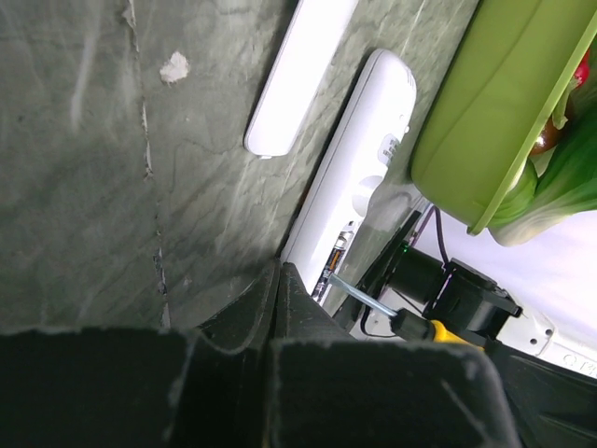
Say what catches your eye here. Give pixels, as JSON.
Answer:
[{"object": "screwdriver shaft", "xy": [365, 298]}]

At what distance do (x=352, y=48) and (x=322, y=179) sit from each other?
0.050m

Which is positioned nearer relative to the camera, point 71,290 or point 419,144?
point 71,290

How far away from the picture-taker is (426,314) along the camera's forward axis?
452 millimetres

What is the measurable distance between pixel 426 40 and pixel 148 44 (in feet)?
0.622

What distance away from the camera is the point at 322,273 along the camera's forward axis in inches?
6.36

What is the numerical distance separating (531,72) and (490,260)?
1.814 feet

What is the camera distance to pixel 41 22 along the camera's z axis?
0.162 feet

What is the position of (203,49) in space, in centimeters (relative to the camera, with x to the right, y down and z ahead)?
(-1.9, -3.7, 7.5)

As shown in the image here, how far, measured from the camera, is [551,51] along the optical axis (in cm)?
24.5

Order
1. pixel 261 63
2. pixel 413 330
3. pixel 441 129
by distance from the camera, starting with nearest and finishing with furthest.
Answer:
1. pixel 261 63
2. pixel 413 330
3. pixel 441 129

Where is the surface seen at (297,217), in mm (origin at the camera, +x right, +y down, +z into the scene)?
(0, -4, 160)

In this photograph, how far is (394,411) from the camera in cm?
3.0

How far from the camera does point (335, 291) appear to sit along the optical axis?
30.4 centimetres

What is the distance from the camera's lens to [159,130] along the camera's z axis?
75 millimetres

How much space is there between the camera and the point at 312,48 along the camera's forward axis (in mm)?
100

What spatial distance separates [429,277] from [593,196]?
19.0cm

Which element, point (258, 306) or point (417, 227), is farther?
point (417, 227)
